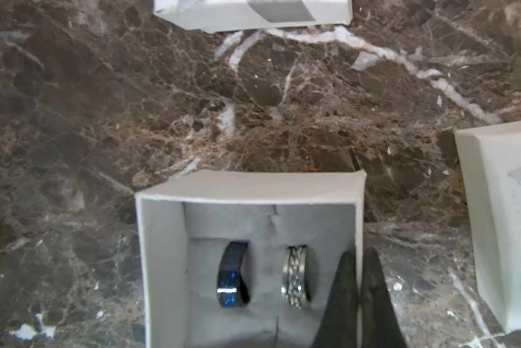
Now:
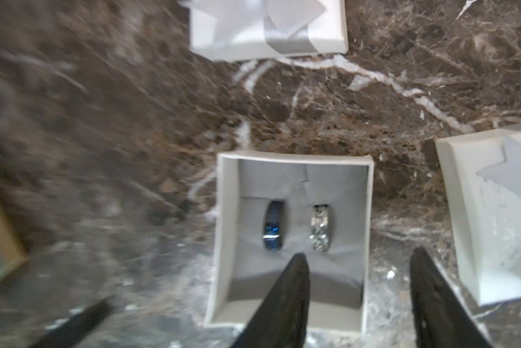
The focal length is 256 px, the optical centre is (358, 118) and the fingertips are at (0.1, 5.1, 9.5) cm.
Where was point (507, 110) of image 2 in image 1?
out of view
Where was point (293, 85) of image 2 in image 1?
[286, 62]
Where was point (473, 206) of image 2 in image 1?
[502, 214]
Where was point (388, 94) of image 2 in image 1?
[399, 75]
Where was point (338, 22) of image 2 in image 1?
out of view
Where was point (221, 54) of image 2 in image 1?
[194, 20]
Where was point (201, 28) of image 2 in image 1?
out of view
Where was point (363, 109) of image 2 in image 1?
[369, 93]
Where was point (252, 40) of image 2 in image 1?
[230, 1]
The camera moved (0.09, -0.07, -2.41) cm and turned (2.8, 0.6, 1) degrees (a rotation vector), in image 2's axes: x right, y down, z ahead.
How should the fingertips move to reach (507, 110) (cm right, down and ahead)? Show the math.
Match in image 1: out of view, so can't triangulate
Depth by eye ≈ 15.1 cm
Right of the camera = (x - centre x) · depth / focal length = (507 - 358) · 15.1 / 256 = 8.8 cm
Down from the camera = (y - centre y) · depth / focal length = (110 - 118) · 15.1 / 256 = -0.5 cm
Offset = (right, down, depth) - fingertips = (8.8, -0.5, 15.1) - (0.1, 5.1, 9.5) = (8.7, -5.6, 5.6) cm
Between the fingers? no
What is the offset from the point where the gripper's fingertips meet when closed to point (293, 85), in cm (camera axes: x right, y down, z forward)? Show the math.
Match in image 1: (286, 62)
Lens distortion: small
With the camera's turn undone = (286, 62) rotated by (-2.8, -0.6, -1) degrees = (283, 76)
Shift in x = 283 - 293 = -10 px
Pixels from centre = 283 - 358 = -75 px
Depth = (focal length · move right - pixels from centre · move ahead) / shift = (256 · 0.09 - (-75) · (-2.41)) / (-10) = (23.04 - 180.75) / (-10) = -157.71 / (-10) = 15.8 cm
Right of the camera = (x - centre x) · depth / focal length = (293 - 358) · 15.8 / 256 = -4.0 cm
Down from the camera = (y - centre y) · depth / focal length = (85 - 118) · 15.8 / 256 = -2.0 cm
Offset = (right, down, depth) - fingertips = (-4.0, -2.0, 15.8) - (0.1, 5.1, 9.5) = (-4.1, -7.1, 6.3) cm
Between the fingers? no
